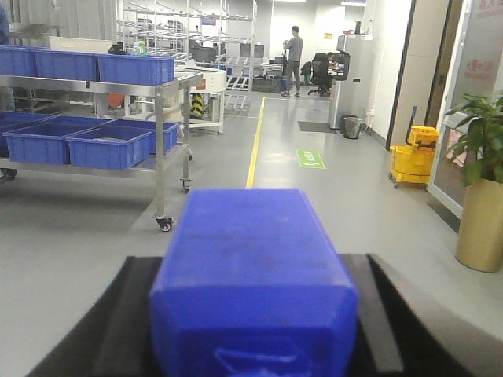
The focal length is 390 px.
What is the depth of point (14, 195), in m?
2.671
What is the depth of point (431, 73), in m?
4.178
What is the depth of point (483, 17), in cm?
244.0
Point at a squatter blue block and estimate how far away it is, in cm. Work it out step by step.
Position in the image: (255, 283)
Opposite edges: (154, 282), (353, 282)
Span in pixels = 353 − 154 = 199 px
Real span ≈ 3.8 cm
Distance = focal length × real span ÷ span in pixels = 390 × 3.8 ÷ 199 = 7.4 cm
